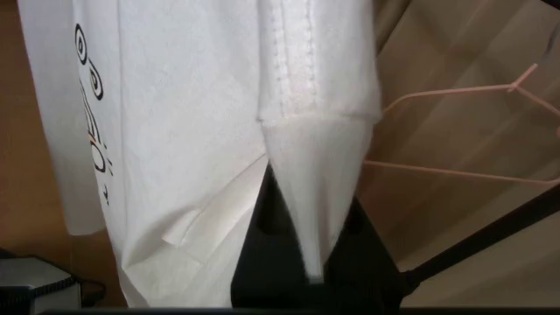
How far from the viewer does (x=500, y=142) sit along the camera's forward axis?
50.8 centimetres

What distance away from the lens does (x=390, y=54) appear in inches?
25.83

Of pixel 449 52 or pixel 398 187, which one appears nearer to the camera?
pixel 449 52

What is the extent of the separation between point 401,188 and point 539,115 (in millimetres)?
323

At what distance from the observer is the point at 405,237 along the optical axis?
734mm

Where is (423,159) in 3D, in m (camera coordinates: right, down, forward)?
(0.329, 0.004, 0.648)

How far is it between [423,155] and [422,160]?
0.014m

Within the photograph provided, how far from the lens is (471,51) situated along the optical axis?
1.713 feet

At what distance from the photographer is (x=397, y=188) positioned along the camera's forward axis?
728mm

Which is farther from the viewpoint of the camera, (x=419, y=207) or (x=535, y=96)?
(x=419, y=207)

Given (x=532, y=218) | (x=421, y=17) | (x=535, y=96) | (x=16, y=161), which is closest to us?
(x=532, y=218)

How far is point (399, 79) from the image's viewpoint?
0.658 m

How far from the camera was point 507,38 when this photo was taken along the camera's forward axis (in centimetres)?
47.3

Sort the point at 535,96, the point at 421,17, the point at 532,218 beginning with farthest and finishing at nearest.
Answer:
1. the point at 421,17
2. the point at 535,96
3. the point at 532,218

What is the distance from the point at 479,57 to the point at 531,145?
0.178m

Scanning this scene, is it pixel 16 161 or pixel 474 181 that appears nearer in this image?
pixel 474 181

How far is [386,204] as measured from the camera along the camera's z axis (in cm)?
77.1

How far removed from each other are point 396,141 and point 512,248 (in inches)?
12.20

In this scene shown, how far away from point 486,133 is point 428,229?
26.1 centimetres

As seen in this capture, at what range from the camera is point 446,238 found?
62.9cm

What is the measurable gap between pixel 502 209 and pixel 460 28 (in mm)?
348

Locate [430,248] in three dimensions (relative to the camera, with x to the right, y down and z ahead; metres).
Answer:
(0.361, 0.217, 0.670)

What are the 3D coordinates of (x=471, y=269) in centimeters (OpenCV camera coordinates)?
(42.3, 24.5, 61.9)
